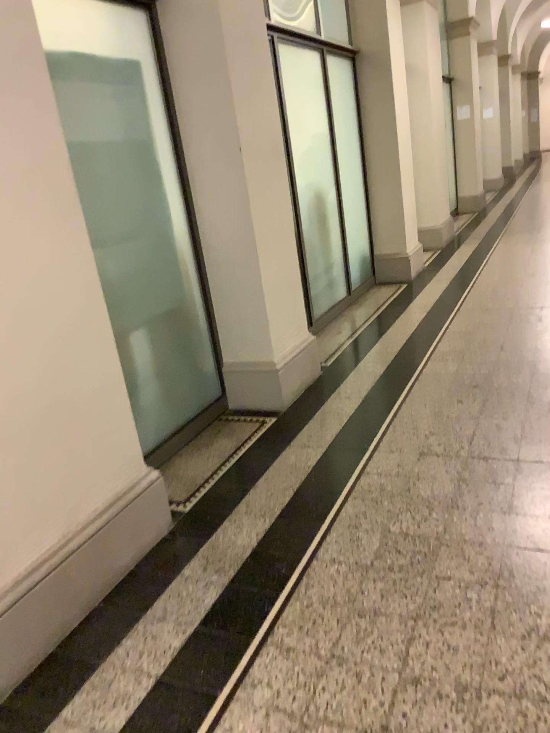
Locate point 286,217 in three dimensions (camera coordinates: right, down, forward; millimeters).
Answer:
(75, -832, 3598)

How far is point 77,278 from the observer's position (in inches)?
80.7

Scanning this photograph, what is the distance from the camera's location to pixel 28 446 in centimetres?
186

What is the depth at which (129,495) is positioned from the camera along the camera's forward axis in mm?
2254

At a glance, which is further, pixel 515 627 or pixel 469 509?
pixel 469 509

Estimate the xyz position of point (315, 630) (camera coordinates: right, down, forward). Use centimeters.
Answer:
(12, 80, 180)

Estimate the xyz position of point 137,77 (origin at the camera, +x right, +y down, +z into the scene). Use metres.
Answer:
(-0.65, -1.35, 2.93)

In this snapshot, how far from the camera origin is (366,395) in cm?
348

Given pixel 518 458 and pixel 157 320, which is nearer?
pixel 518 458

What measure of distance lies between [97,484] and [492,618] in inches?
52.9

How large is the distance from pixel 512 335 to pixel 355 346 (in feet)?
3.45

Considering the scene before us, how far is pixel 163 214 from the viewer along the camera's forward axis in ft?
10.3

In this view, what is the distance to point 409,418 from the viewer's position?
3.13 meters

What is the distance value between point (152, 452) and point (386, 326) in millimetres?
2328

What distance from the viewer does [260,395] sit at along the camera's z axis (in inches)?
137

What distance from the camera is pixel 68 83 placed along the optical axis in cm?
238

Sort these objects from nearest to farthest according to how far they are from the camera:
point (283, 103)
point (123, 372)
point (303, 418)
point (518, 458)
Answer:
point (518, 458), point (123, 372), point (303, 418), point (283, 103)

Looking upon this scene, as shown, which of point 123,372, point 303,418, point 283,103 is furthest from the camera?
point 283,103

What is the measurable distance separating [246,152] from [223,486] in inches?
66.1

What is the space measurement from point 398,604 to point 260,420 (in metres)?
1.66

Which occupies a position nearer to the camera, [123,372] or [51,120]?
[51,120]

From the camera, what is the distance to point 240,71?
3.08 metres

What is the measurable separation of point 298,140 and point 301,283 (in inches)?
49.5
